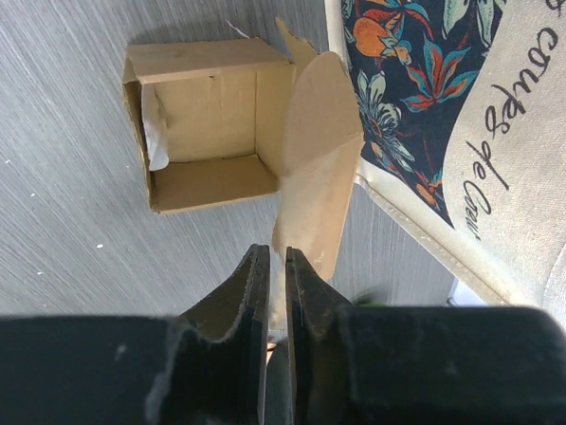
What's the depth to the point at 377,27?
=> Roughly 243 mm from the viewpoint.
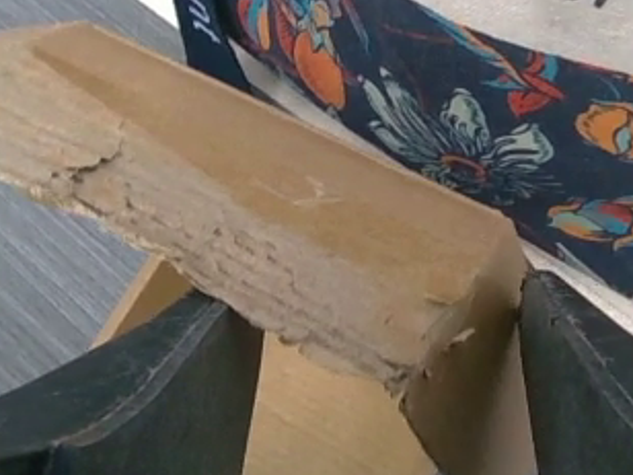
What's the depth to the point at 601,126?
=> Roughly 185 mm from the viewpoint.
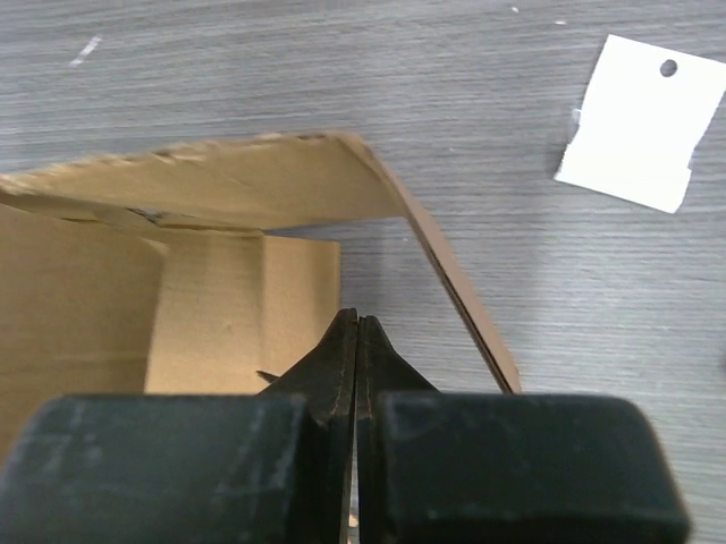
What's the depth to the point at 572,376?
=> Roughly 210 mm from the viewpoint.
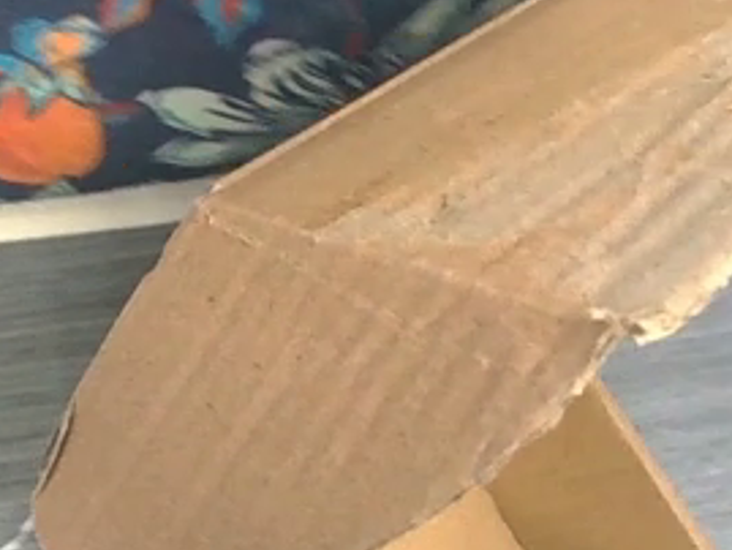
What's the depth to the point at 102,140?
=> Roughly 219 mm from the viewpoint.
